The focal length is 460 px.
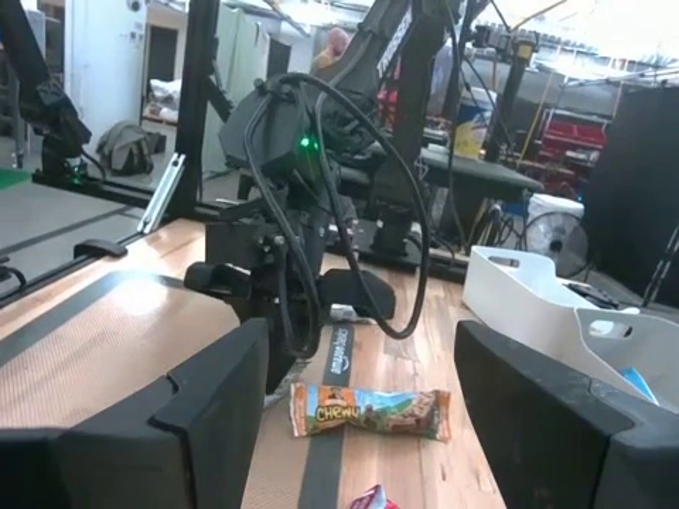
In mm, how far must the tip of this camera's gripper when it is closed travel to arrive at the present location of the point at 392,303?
251

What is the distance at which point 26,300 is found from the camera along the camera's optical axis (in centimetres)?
43.6

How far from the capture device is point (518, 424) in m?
0.081

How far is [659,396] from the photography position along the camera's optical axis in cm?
52.9

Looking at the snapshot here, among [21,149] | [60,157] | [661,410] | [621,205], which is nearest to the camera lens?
[661,410]

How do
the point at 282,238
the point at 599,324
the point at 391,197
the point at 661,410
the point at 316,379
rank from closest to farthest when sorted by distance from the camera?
the point at 661,410 → the point at 282,238 → the point at 316,379 → the point at 599,324 → the point at 391,197

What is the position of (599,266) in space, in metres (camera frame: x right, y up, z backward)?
(2.440, -0.114, -4.408)

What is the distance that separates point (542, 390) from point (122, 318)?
1.468 ft

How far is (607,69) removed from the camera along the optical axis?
12.848 ft

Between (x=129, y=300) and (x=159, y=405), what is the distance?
46.2cm

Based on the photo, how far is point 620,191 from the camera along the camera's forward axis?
4.086 meters

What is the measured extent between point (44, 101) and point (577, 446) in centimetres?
88.4

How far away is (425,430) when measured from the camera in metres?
0.375

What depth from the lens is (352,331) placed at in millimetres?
523

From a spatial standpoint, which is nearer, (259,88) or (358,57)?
(259,88)

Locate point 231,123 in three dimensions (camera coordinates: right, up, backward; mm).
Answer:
(-79, 95, -332)

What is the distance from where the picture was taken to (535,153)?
4446 mm

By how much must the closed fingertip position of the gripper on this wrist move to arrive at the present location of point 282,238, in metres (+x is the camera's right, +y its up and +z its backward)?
(-0.048, 0.031, -0.222)

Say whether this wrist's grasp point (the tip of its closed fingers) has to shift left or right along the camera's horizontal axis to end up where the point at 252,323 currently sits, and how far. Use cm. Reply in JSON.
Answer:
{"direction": "left", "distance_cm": 2.5}

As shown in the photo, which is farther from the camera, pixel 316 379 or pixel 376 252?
pixel 376 252

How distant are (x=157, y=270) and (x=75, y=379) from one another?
23.0cm

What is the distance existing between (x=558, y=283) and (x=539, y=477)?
66.8 cm

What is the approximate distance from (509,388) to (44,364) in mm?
388

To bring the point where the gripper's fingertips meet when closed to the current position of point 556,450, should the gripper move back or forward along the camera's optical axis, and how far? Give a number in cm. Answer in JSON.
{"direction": "back", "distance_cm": 3.9}

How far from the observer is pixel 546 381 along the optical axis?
0.247ft

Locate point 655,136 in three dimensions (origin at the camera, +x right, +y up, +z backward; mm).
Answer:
(2511, 940, -3737)
